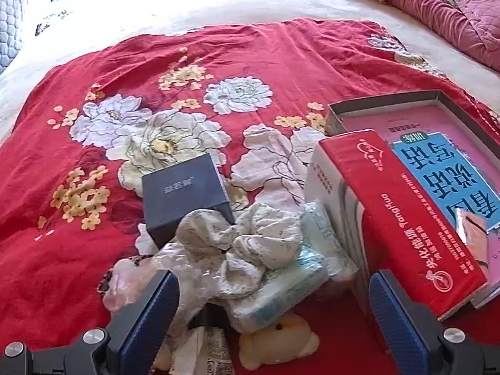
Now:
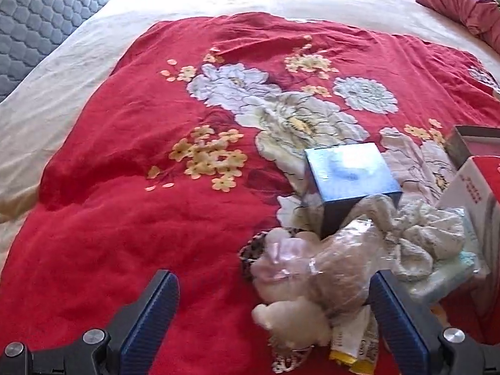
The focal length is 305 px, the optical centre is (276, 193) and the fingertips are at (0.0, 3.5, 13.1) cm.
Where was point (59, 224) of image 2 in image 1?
out of view
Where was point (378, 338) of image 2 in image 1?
[231, 356]
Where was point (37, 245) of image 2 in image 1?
out of view
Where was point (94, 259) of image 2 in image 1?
[0, 310]
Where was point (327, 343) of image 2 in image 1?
[167, 367]
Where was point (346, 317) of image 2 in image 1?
[177, 341]
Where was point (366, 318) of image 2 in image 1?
[200, 340]
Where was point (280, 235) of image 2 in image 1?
[124, 265]
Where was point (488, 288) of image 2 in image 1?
[363, 288]
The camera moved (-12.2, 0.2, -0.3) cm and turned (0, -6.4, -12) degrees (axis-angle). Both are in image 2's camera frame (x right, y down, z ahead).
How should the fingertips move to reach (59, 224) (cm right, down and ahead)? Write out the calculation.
Same point in image 1: out of view, so can't triangulate
Depth by eye ≈ 25.8 cm
Right of the camera ≈ -22.7 cm
Down from the camera ≈ 3.2 cm
From the fingertips = (right, down, depth) − fingertips = (-22.7, 3.2, 25.8) − (0.0, 3.5, 13.1) = (-22.7, -0.3, 12.7) cm
Between the fingers? no
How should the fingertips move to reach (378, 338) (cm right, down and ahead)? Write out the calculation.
Same point in image 1: (231, 356)
Lens distortion: too large to triangulate
Depth by eye ≈ 22.5 cm
Right of the camera ≈ 8.6 cm
Down from the camera ≈ 12.2 cm
From the fingertips = (right, down, depth) − fingertips = (8.6, 12.2, 22.5) − (0.0, 3.5, 13.1) = (8.6, 8.7, 9.4) cm
Between the fingers? no
